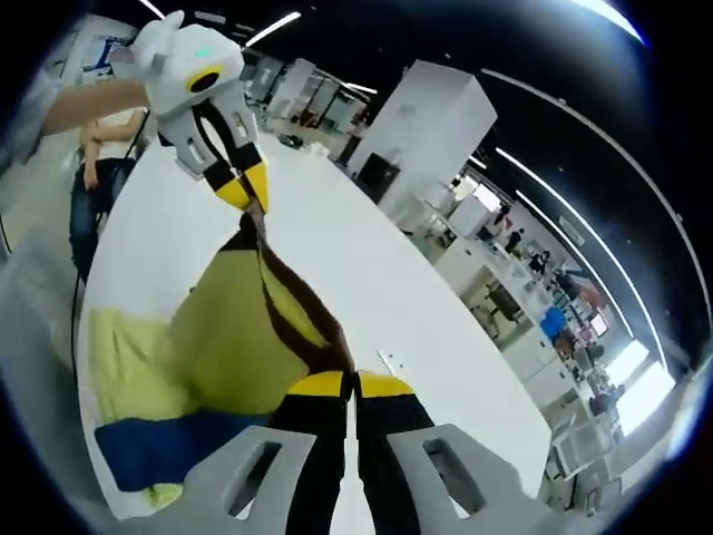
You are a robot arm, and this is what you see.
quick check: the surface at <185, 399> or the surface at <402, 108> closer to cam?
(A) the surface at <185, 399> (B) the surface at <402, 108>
(A) the surface at <185, 399>
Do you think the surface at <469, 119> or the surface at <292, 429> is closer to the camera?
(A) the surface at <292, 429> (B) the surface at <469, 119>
(A) the surface at <292, 429>
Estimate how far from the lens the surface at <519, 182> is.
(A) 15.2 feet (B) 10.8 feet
(A) 15.2 feet
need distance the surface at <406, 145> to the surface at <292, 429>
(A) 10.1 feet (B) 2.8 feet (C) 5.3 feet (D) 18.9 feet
(A) 10.1 feet
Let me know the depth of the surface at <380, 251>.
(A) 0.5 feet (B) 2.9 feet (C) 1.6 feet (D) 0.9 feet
(B) 2.9 feet
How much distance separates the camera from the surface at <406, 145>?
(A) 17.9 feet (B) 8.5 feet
(B) 8.5 feet
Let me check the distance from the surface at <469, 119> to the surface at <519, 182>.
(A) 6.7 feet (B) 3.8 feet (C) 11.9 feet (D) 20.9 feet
(C) 11.9 feet
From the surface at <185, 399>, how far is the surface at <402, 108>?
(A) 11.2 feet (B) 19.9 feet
(A) 11.2 feet
